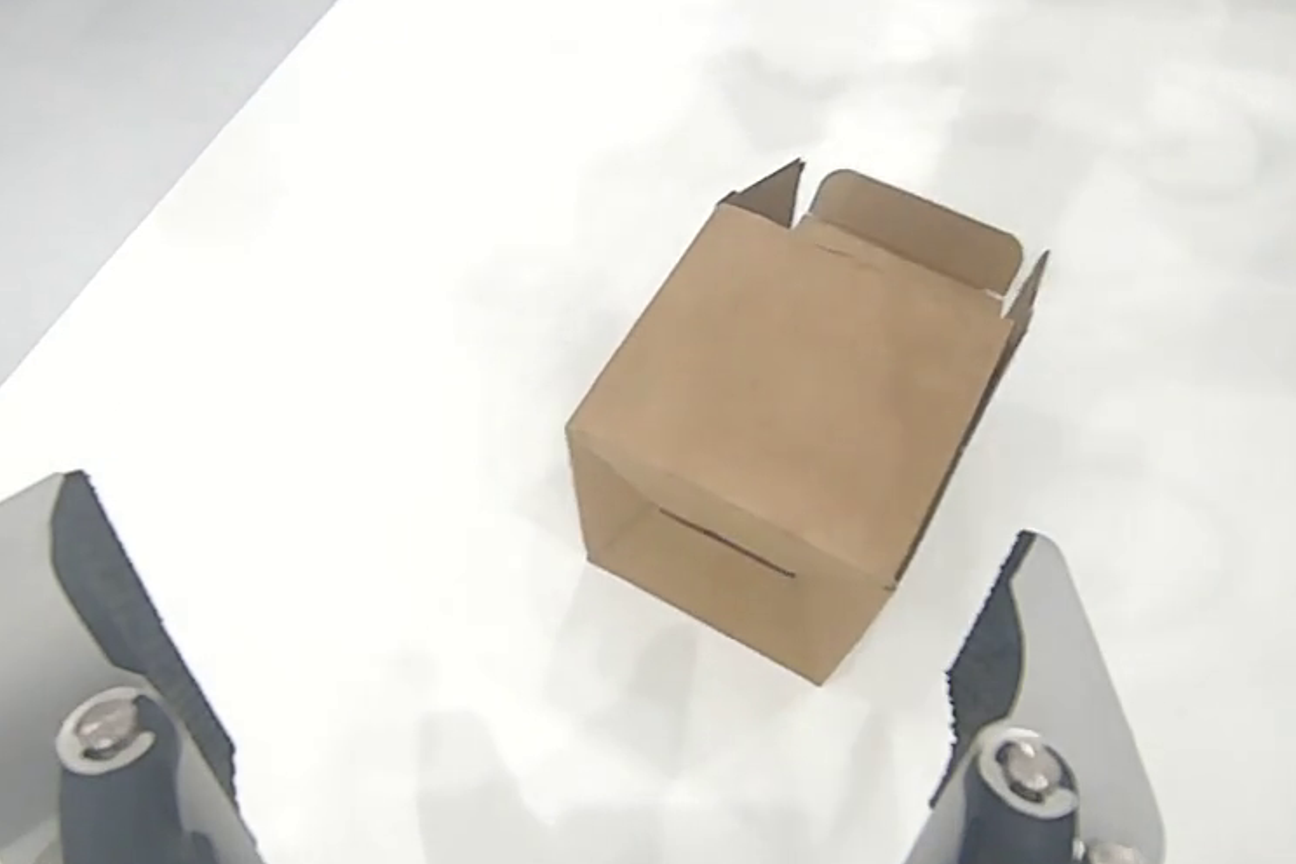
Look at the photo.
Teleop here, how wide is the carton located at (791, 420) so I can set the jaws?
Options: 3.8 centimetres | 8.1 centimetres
8.1 centimetres
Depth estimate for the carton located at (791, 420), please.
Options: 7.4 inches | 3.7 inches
7.4 inches
